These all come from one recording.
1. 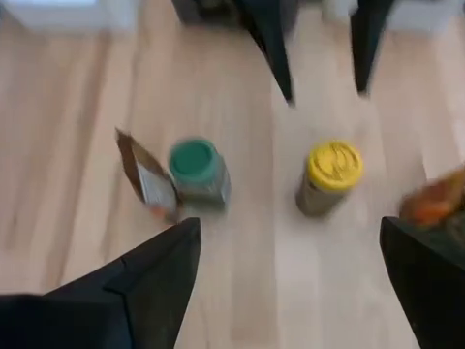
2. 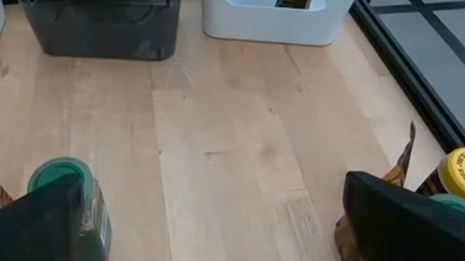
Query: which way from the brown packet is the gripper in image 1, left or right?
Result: right
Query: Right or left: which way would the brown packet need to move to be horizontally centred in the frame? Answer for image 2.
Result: left
